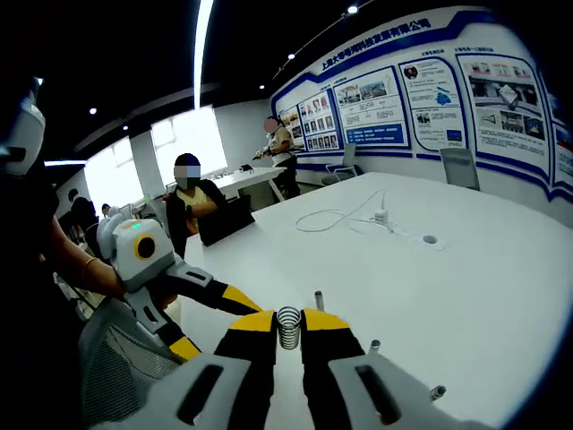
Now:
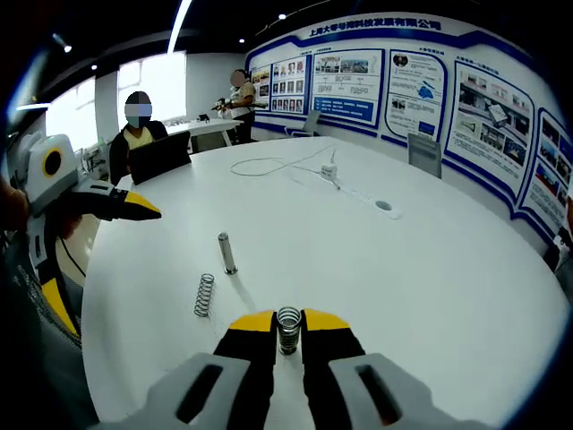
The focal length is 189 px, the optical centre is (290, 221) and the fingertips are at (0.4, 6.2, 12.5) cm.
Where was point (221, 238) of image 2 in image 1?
[317, 296]
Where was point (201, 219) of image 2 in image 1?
[287, 278]
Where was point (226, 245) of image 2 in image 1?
[320, 300]
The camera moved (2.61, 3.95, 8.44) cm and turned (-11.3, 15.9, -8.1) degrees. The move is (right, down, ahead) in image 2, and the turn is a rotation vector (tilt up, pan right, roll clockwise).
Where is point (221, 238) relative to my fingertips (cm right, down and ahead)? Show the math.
In image 1: (317, 296)
Lens distortion: too large to triangulate
Depth by eye: about 18.9 cm
Right of the camera: about -7.2 cm
Down from the camera: about 1.8 cm
Offset = (right, down, depth) - fingertips = (-7.2, 1.8, 18.9) - (0.4, 6.2, 12.5) = (-7.6, -4.4, 6.4) cm
If I closed now, would that point be between the fingertips? no
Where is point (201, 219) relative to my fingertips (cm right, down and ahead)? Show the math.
In image 1: (287, 278)
Lens distortion: too large to triangulate
Depth by eye: about 31.3 cm
Right of the camera: about -15.8 cm
Down from the camera: about -0.5 cm
Offset = (right, down, depth) - fingertips = (-15.8, -0.5, 31.3) - (0.4, 6.2, 12.5) = (-16.2, -6.7, 18.8) cm
If I closed now, would that point be between the fingertips? no
